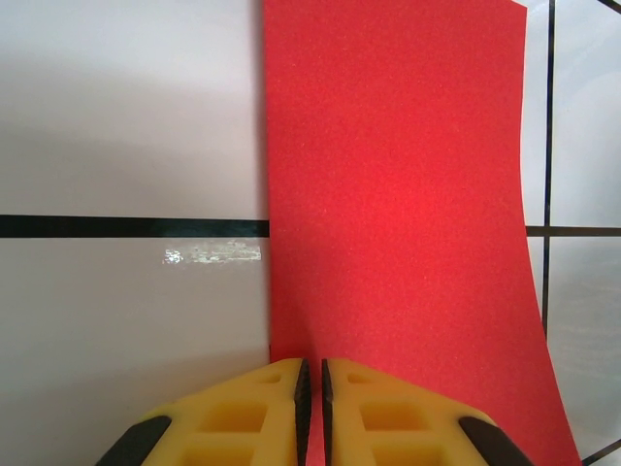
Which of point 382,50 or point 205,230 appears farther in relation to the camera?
point 382,50

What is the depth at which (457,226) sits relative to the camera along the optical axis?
12.0 cm

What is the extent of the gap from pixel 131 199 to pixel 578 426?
0.19 m

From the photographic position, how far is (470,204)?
0.12 meters

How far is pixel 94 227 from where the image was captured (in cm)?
7.2

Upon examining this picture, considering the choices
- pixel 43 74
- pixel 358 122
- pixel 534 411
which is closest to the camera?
pixel 43 74

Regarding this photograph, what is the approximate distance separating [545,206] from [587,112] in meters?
0.05

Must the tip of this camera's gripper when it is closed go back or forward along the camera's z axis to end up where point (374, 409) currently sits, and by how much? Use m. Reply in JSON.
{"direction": "back", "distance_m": 0.024}

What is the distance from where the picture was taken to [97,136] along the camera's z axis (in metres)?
0.07

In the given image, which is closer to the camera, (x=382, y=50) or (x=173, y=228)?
(x=173, y=228)

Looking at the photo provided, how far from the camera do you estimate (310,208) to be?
95mm

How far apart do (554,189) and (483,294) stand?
0.06 metres

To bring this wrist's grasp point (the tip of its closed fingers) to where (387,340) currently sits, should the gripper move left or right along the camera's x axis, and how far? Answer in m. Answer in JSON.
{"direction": "right", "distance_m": 0.021}

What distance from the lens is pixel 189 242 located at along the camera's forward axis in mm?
81

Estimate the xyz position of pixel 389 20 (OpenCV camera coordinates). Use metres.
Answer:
(0.022, -0.059, 0.105)

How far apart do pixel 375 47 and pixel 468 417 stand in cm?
9.1

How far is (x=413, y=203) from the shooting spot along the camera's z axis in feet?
0.36

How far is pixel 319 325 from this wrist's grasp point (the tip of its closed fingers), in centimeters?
1.2

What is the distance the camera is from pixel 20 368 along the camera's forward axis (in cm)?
6.7

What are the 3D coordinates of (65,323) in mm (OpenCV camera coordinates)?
(-45, 16, 70)

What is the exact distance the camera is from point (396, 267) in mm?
108

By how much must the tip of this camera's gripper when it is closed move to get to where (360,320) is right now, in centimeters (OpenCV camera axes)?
(1.2, -1.1, 0.9)

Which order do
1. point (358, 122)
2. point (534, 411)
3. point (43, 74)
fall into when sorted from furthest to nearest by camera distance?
point (534, 411), point (358, 122), point (43, 74)

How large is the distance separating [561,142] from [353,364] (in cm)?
12.9

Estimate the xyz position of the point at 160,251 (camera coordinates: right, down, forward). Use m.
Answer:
(-0.030, 0.003, 0.078)

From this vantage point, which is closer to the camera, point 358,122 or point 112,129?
point 112,129
